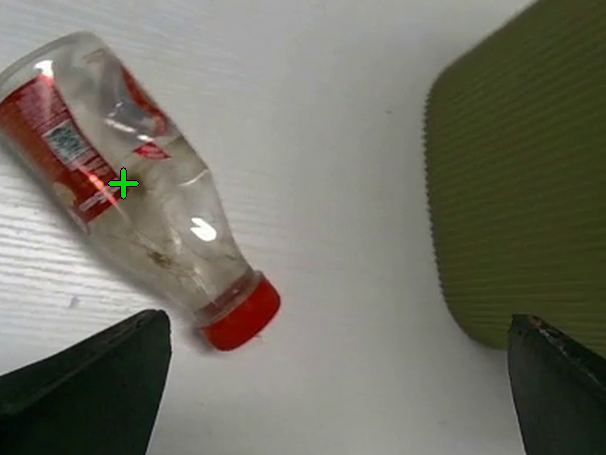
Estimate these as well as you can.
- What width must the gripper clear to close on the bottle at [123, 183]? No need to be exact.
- ~59 mm
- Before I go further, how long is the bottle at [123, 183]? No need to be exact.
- ~146 mm
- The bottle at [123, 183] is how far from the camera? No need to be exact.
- ~250 mm
